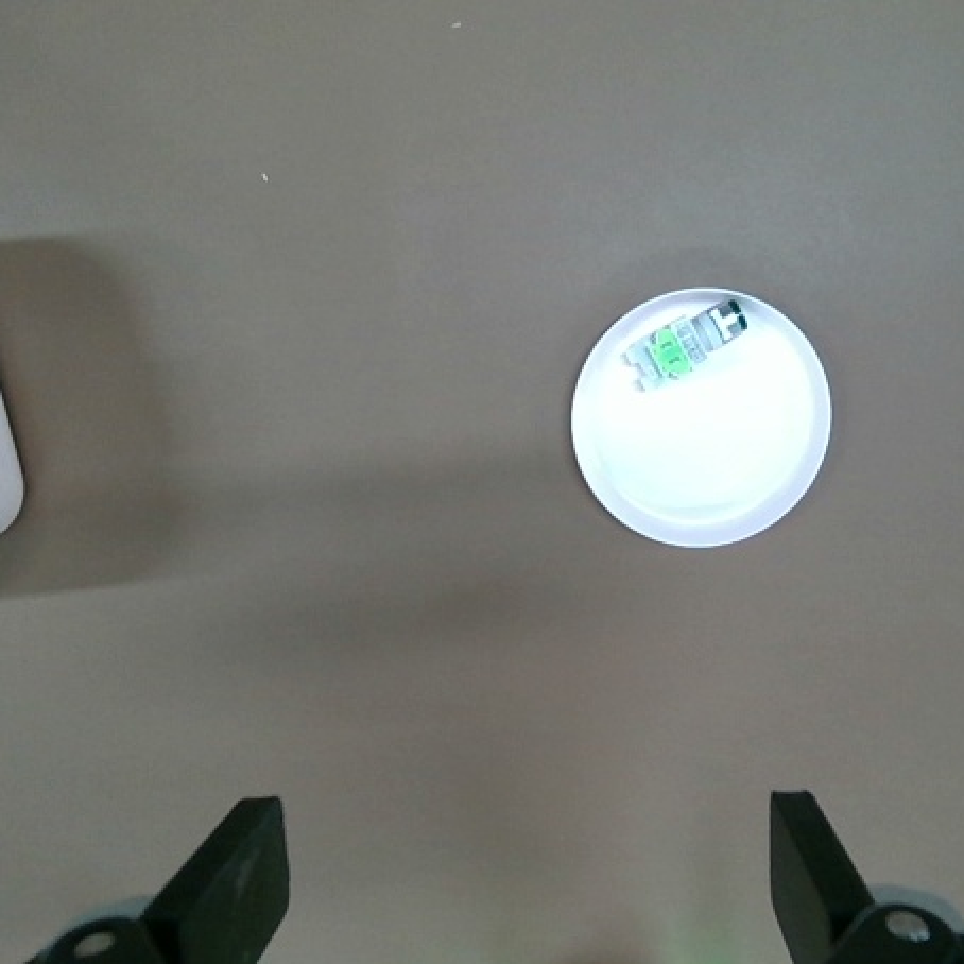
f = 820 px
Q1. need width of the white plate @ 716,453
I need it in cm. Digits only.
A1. 18.7

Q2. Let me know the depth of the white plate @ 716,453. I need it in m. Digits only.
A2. 0.604

